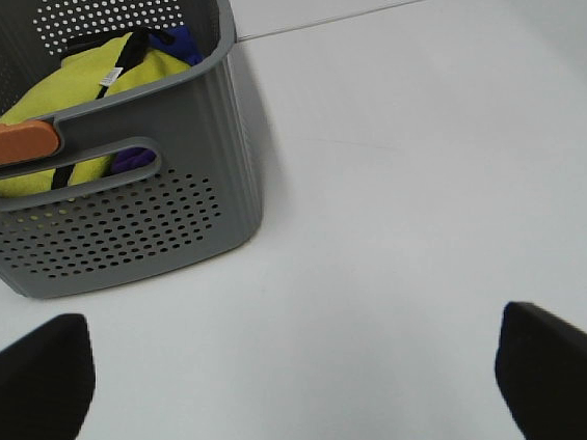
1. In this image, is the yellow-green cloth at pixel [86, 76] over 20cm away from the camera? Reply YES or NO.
YES
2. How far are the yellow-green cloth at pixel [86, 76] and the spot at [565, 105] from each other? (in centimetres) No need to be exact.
44cm
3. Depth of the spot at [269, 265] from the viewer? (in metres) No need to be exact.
0.41m
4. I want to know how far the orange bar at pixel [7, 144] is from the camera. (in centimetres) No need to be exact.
27cm
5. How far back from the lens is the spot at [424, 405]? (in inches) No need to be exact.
13in
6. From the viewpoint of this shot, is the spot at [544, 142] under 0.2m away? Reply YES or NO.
NO
